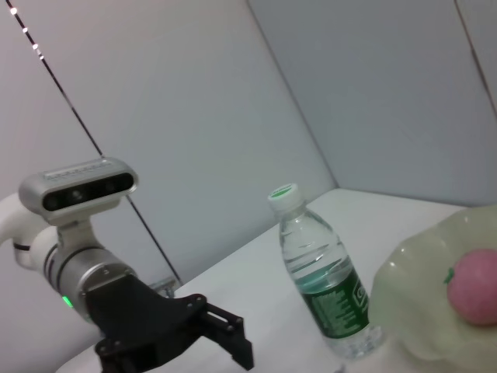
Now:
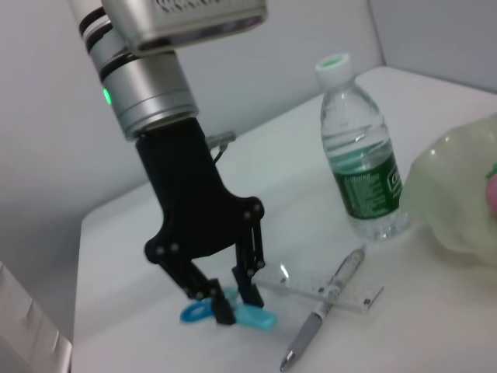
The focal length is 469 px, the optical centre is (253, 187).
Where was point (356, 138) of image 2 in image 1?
[316, 258]
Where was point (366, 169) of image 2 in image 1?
[332, 287]
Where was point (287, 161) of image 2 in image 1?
[258, 288]
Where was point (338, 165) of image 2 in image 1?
[305, 286]
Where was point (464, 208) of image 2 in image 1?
[431, 315]
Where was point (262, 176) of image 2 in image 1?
[234, 306]
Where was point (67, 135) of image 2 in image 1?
[32, 290]
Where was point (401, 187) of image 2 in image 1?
[367, 301]
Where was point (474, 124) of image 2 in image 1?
[423, 233]
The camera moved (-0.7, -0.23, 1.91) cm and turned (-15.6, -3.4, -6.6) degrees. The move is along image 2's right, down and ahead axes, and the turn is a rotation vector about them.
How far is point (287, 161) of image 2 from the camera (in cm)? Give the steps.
In image 1: (258, 288)
Lens distortion: small
With the camera's turn undone = (258, 288) rotated by (15.6, 3.4, 6.6) degrees = (281, 161)
Disparity in x = 281 - 287 = -6 px, too small to triangulate
Depth by eye ≈ 68.4 cm
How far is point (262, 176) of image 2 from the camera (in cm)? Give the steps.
In image 1: (234, 306)
Lens distortion: small
With the camera's turn undone = (234, 306) rotated by (15.6, 3.4, 6.6) degrees = (256, 175)
Disparity in x = 256 - 262 = -6 px, too small to triangulate
Depth by eye ≈ 67.5 cm
